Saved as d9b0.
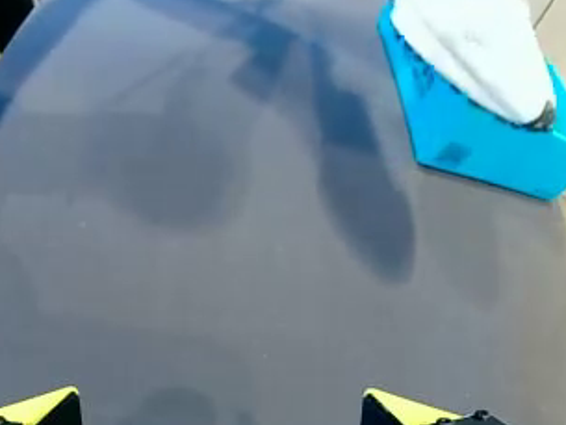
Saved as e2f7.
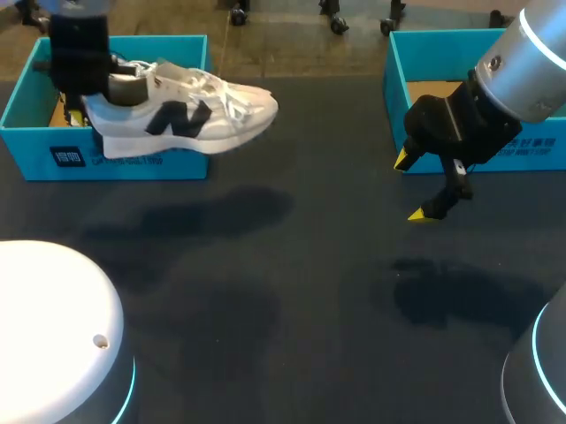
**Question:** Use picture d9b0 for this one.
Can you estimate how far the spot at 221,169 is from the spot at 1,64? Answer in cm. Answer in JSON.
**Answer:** {"result_cm": 40.8}

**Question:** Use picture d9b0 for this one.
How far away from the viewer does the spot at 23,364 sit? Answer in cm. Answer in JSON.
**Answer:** {"result_cm": 28.8}

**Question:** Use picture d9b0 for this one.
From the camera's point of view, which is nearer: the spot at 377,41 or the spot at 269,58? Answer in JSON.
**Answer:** {"result": "spot at 269,58"}

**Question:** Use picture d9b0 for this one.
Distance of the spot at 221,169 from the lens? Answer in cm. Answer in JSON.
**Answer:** {"result_cm": 44.5}

